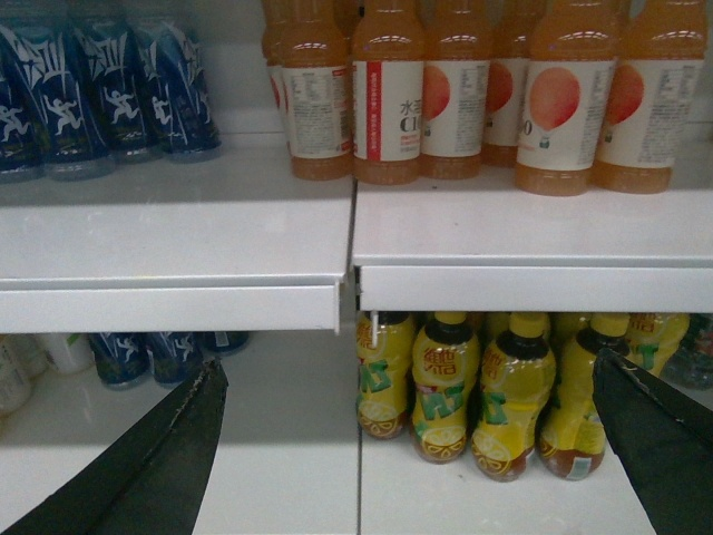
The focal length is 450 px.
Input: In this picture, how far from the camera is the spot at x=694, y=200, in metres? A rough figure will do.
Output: 0.37 m from the camera.
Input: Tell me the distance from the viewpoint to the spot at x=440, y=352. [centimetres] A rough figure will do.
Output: Roughly 42 cm from the viewpoint.
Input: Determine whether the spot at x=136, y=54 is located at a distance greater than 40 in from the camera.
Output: Nope.
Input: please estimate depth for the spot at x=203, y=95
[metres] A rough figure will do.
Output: I'd say 0.50 m.
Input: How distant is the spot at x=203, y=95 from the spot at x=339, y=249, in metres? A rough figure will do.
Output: Looks like 0.31 m.
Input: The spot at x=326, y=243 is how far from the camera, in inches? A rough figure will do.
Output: 13 in from the camera.
